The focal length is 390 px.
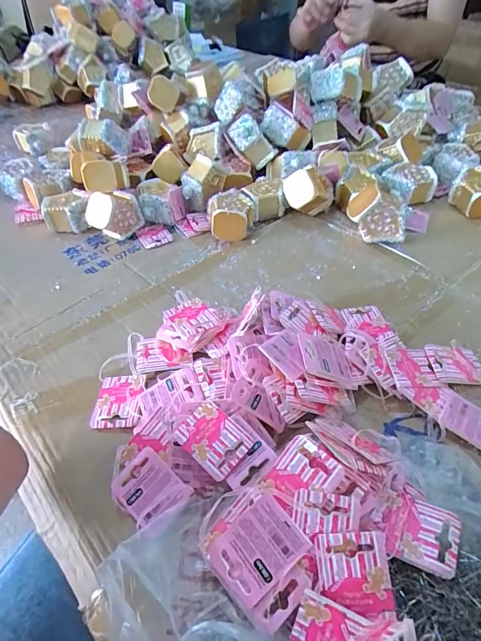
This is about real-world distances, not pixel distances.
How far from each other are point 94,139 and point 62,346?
427mm

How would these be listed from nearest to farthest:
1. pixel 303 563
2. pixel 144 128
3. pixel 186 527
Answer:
pixel 303 563 < pixel 186 527 < pixel 144 128

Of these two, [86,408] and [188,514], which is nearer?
[188,514]

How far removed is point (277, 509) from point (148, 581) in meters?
0.104

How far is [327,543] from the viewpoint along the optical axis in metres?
0.263

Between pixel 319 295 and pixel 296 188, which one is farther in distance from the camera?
pixel 296 188

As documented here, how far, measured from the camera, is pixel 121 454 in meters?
0.349

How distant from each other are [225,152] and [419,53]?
2.706 feet

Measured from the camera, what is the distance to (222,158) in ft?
2.274

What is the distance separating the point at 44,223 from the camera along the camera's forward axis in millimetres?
641

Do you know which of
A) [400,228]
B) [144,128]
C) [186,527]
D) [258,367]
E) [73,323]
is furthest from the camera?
[144,128]

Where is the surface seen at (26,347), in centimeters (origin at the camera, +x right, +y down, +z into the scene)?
(-25.2, 3.2, 46.3)

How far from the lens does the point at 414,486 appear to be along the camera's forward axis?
323mm

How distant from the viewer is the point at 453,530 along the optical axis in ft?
0.926

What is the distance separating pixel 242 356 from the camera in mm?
377

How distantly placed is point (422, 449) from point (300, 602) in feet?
0.562

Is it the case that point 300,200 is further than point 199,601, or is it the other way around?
point 300,200

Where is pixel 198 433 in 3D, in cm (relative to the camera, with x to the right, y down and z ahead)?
(-3.7, 9.8, 34.2)

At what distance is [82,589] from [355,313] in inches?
14.83

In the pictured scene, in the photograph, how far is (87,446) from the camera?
36.7 cm

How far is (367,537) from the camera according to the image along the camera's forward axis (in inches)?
10.26

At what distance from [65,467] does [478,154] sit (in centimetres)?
80.7

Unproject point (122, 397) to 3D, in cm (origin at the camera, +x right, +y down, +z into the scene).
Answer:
(-11.9, 7.8, 39.6)
